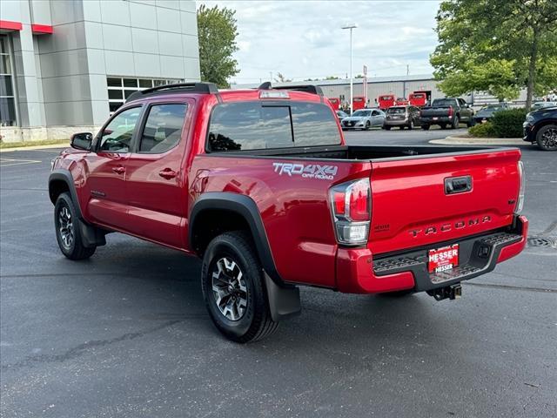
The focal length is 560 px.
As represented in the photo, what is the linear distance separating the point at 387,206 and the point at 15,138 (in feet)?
107

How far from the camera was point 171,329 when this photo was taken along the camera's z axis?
462 cm

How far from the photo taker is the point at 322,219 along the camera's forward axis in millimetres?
3475

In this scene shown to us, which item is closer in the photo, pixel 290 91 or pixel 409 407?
pixel 409 407

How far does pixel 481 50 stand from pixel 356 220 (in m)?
22.0

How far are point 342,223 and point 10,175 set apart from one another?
15934 mm

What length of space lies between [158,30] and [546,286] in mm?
33459

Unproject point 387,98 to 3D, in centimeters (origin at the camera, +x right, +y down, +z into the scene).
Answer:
(1174, -1183, 6012)

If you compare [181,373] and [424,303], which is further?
[424,303]

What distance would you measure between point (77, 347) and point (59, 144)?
28.0 meters

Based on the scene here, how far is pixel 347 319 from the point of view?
4.74 metres

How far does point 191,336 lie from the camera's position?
4.47 meters

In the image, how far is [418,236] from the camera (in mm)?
3693

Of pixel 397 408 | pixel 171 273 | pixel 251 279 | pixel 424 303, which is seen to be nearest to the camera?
pixel 397 408

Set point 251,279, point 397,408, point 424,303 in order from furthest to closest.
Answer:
point 424,303 > point 251,279 > point 397,408

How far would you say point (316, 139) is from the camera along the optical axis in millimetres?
5465

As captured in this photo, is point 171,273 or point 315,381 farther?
point 171,273

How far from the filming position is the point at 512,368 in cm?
375

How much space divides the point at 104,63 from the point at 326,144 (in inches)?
1157

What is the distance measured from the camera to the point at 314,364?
392 cm

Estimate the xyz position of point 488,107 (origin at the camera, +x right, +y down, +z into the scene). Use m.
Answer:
(14.10, -6.80, 37.53)

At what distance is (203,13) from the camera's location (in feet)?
190

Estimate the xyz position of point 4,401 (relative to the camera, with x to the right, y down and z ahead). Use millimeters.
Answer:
(-1734, 1221, 3545)
